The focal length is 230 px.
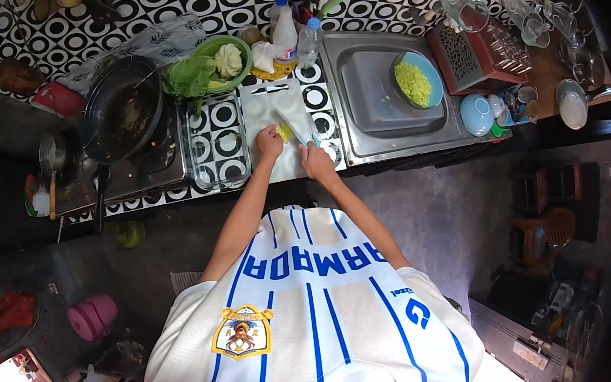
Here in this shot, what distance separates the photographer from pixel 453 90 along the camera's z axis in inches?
28.83

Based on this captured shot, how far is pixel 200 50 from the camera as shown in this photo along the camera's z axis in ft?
1.841

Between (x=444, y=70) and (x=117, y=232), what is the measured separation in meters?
2.054

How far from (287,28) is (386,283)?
62.2 cm

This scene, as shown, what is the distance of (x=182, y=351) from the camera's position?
165 mm

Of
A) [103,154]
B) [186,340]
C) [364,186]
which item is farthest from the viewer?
[364,186]

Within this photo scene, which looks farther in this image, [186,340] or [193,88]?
[193,88]

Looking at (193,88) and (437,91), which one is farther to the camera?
(437,91)

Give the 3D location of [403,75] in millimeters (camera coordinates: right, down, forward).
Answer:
(339, -387, 649)

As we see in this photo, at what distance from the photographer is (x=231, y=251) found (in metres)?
0.385

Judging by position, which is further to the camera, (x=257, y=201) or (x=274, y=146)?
(x=274, y=146)

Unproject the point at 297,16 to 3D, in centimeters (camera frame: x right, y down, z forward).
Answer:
(-1.3, -52.6, 53.8)

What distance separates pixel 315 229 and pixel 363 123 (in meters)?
0.470

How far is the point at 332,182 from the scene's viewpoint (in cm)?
55.5

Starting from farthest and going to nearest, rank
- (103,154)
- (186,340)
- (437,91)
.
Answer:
(437,91)
(103,154)
(186,340)

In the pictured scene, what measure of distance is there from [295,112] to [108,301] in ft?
7.003

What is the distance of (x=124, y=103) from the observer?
1.589ft

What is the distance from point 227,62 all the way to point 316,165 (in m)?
0.424

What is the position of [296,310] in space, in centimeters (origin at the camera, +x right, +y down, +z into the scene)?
(-0.8, 13.9, 23.9)

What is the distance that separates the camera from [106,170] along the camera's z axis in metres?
0.408

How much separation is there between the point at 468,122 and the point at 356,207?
0.735 m

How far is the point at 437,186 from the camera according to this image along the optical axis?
5.523ft

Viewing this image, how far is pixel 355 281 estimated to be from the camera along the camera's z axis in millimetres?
289
